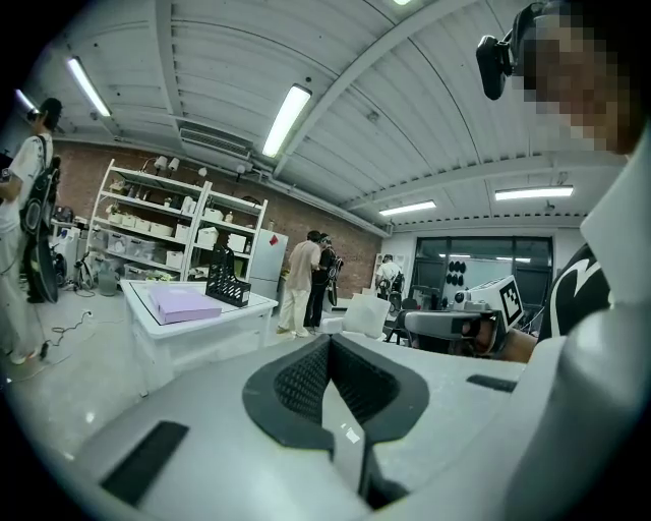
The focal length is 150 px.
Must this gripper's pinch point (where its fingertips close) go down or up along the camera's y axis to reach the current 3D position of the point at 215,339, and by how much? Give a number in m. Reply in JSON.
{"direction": "down", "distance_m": 0.410}

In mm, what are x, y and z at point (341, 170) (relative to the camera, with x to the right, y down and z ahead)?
(260, -1654, 2644)

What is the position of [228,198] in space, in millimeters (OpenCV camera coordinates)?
(-1610, -972, 2158)

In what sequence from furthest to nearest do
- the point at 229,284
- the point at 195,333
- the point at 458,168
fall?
the point at 458,168
the point at 229,284
the point at 195,333

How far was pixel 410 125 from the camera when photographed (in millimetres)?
1352

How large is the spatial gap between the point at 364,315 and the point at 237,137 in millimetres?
3263

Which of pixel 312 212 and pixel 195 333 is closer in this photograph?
pixel 195 333

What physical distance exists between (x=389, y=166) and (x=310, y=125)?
1.405 meters

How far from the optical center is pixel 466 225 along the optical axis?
297.6 centimetres

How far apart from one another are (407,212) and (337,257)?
94.56 inches

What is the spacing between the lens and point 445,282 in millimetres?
3489

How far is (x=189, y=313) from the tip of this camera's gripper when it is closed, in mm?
643

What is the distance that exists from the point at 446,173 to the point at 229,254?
9.643ft

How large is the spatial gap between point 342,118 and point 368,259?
3.902 meters

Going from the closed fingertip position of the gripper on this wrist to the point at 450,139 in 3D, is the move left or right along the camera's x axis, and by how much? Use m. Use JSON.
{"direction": "right", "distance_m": 1.514}

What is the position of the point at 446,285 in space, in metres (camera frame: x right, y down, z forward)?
(3.144, 0.714, 3.456)

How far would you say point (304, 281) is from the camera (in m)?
2.099

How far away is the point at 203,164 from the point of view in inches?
88.19

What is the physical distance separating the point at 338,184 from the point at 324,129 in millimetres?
1441

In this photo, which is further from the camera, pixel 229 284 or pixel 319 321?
pixel 319 321

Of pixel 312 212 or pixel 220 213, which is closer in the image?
pixel 220 213

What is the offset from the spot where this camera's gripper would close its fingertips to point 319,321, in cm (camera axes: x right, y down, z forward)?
(-14.7, 111.8, 264.3)

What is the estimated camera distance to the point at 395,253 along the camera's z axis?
466.8 cm

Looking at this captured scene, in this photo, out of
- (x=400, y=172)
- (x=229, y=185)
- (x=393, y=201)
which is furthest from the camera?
(x=393, y=201)

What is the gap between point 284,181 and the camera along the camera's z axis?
338.9cm

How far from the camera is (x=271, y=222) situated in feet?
8.755

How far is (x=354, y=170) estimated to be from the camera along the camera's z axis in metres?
2.555
